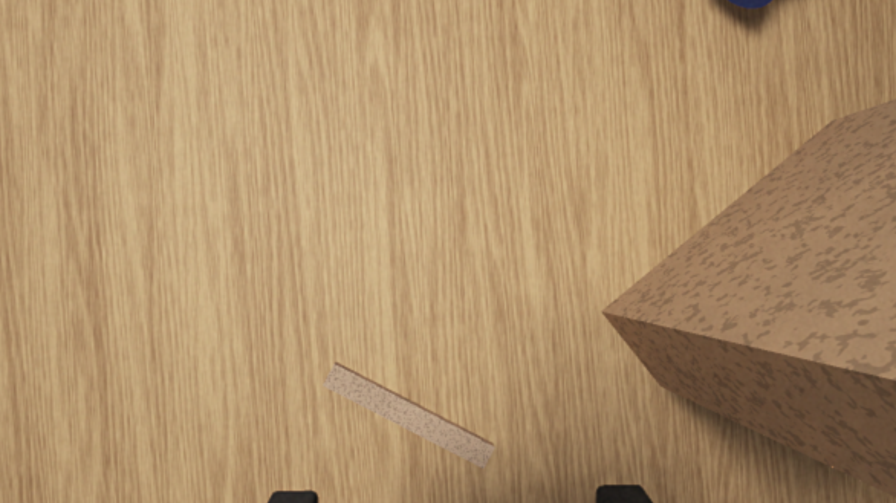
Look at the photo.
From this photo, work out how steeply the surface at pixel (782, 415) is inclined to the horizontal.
approx. 90 degrees
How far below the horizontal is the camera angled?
approx. 85 degrees
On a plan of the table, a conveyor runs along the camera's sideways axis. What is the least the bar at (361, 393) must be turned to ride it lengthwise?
approx. 28 degrees
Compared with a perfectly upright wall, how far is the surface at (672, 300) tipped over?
approx. 0 degrees
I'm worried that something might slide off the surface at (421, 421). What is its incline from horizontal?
approx. 1 degree
